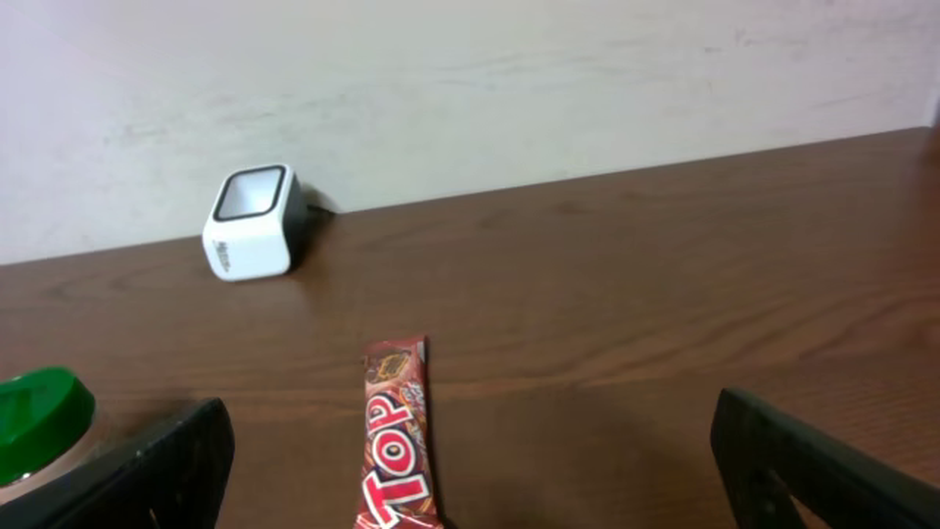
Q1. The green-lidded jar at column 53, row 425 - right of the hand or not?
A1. No

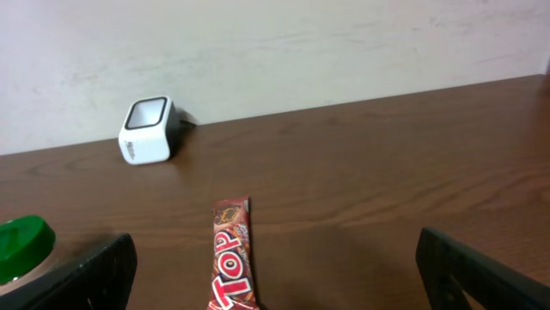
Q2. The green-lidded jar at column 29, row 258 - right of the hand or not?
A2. No

